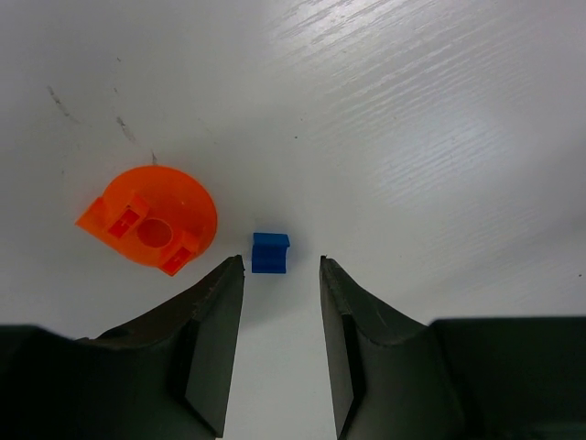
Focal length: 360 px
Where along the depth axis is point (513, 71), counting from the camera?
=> It's about 14.2 centimetres away.
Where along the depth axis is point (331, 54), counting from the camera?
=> It's about 12.9 centimetres away.
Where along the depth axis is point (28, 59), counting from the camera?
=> It's about 11.6 centimetres away.
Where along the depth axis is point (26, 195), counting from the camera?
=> It's about 13.6 centimetres away.
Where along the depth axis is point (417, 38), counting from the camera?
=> It's about 13.1 centimetres away.
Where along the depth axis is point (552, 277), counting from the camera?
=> It's about 20.0 centimetres away.
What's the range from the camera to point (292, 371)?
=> Its depth is about 20.5 centimetres.
